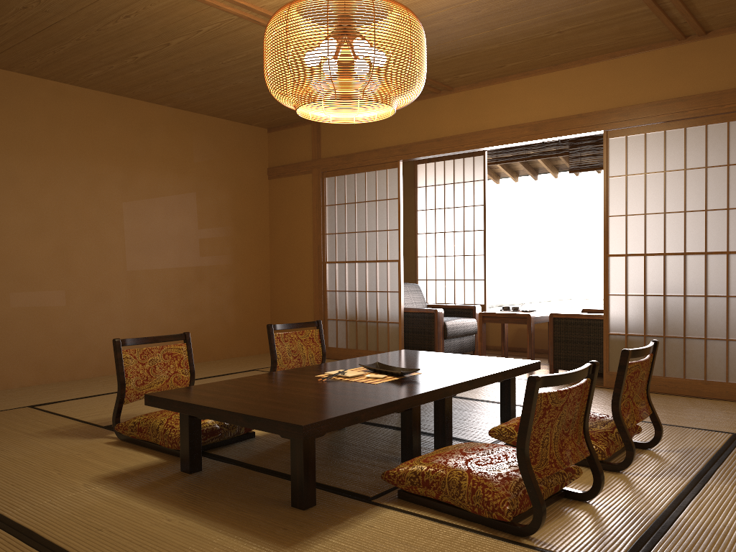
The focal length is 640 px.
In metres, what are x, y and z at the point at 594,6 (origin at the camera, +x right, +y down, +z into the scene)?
(1.38, -1.72, 3.89)

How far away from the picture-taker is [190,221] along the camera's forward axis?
631 centimetres

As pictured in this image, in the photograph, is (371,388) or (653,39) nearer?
(371,388)

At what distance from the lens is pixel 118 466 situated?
9.69 feet

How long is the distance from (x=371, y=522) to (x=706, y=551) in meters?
1.08

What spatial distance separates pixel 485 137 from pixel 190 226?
2.98 metres

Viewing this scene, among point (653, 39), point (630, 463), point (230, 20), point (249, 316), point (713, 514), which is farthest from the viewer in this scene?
point (249, 316)

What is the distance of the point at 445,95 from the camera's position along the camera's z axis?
564cm

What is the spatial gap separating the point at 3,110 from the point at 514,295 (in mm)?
10381

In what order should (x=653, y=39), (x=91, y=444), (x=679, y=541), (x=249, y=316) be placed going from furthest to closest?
(x=249, y=316) → (x=653, y=39) → (x=91, y=444) → (x=679, y=541)

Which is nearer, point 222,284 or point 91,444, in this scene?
point 91,444

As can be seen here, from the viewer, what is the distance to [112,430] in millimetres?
3657

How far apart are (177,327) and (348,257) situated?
4.32 metres

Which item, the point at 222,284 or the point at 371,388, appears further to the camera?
the point at 222,284

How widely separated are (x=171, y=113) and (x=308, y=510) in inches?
190

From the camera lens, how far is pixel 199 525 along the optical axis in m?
2.25

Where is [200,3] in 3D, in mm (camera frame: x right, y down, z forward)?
(-1000, -1697, 3797)

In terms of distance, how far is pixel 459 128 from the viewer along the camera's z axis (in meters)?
5.56

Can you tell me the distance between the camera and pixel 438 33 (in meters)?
4.31

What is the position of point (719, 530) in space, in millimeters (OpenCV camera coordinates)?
(1194, 822, 2163)

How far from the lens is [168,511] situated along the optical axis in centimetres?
239

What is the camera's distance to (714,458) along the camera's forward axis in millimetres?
2994

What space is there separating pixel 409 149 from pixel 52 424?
3.72m
